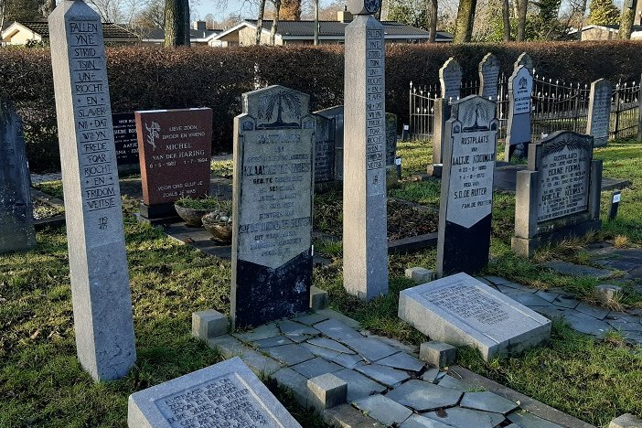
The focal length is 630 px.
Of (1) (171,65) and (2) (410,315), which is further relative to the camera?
(1) (171,65)

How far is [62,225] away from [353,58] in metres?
4.97

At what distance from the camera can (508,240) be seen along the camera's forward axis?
7.90 m

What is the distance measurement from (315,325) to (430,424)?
5.48 feet

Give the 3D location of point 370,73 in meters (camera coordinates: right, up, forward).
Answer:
(0.43, 1.21, 5.50)

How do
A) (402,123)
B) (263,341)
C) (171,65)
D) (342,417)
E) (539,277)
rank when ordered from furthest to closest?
(402,123)
(171,65)
(539,277)
(263,341)
(342,417)

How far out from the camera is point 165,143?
29.1 ft

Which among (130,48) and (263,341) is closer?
(263,341)

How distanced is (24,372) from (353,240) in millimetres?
2955

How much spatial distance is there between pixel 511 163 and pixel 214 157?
6775mm

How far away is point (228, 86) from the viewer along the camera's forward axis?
15732mm

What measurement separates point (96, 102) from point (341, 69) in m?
14.1

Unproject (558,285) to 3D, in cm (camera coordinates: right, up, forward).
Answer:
(236, -71, 640)

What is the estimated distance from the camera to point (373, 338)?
5.11 meters

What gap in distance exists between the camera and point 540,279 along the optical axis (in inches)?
259

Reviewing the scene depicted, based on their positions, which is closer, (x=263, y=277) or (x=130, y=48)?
(x=263, y=277)

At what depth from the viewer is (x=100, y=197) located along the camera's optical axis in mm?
4101

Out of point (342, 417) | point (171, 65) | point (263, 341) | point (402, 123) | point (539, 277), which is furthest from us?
point (402, 123)

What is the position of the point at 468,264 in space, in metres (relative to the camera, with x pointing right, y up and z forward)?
(1.53, -0.53, 6.64)

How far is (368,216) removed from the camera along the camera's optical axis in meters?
5.77

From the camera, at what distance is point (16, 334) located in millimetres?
5174

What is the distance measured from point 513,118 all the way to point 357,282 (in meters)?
8.57

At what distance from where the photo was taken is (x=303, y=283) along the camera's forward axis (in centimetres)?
554
